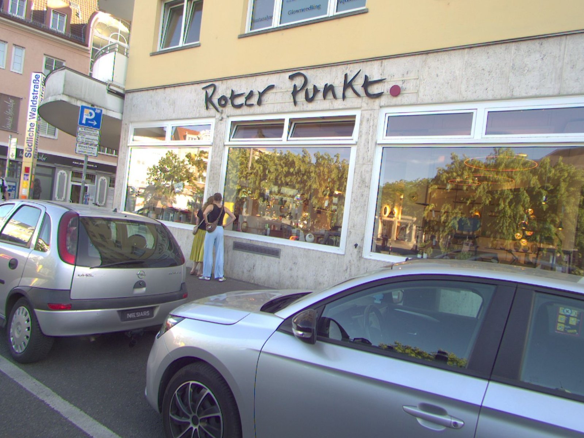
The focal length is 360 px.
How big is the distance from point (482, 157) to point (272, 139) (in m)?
4.07

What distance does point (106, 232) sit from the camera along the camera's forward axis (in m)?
3.60

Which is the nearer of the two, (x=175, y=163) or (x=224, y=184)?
(x=224, y=184)

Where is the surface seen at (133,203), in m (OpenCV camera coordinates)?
(-4.56, -0.44, 10.45)

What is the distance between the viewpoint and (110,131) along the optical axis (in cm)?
1227

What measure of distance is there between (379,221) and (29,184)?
52.0 feet

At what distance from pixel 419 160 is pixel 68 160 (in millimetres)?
23255

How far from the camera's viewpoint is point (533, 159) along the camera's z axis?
20.2 feet

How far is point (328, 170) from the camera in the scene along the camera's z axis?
12.7 m

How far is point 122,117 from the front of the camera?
34.3 ft

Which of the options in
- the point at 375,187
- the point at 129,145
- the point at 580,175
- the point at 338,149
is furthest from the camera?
the point at 129,145

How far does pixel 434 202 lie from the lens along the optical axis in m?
19.0

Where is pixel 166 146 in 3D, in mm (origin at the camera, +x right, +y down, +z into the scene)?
(-3210, -1783, 9397)

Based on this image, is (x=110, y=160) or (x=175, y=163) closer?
(x=175, y=163)

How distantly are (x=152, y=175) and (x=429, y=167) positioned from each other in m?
8.46

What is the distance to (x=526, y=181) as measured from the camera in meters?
12.3

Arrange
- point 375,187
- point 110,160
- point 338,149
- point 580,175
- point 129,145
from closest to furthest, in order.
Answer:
point 375,187 → point 338,149 → point 580,175 → point 129,145 → point 110,160

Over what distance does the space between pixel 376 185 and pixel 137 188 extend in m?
6.84

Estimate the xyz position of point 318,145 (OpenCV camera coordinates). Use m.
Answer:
(0.53, -1.38, 7.03)

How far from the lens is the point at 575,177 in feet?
27.2

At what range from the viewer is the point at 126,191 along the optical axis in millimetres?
10167

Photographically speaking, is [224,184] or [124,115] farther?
[124,115]

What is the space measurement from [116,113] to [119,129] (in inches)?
49.3
